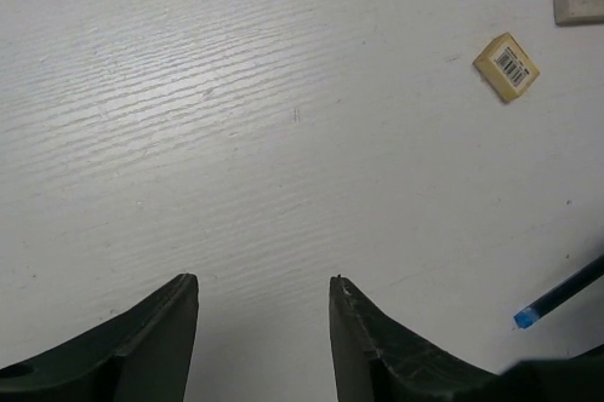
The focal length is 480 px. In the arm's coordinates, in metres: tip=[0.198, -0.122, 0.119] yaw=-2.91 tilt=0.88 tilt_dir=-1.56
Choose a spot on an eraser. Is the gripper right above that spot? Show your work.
Eraser: at (503, 64)
Going straight down, the gripper lands at: (217, 258)
Gap right in the picture ≈ 0.164 m
Gap up in the picture ≈ 0.111 m
Picture right, in the arm's axes = (cos(yaw), sin(yaw)) = (cos(-2.91), sin(-2.91)) = (-0.973, -0.230)
Picture up, in the arm's axes = (-sin(yaw), cos(yaw)) = (0.230, -0.973)
Move = gap right * picture right + gap up * picture up = 0.164 * (-0.973, -0.230) + 0.111 * (0.230, -0.973) = (-0.134, -0.146) m
New position = tip + move = (0.198, -0.122) + (-0.134, -0.146) = (0.064, -0.268) m
Distance to move = sqrt((-0.134)^2 + (-0.146)^2) = 0.198 m
Lined up (within 0.02 m)? 0.198 >= 0.02, so no
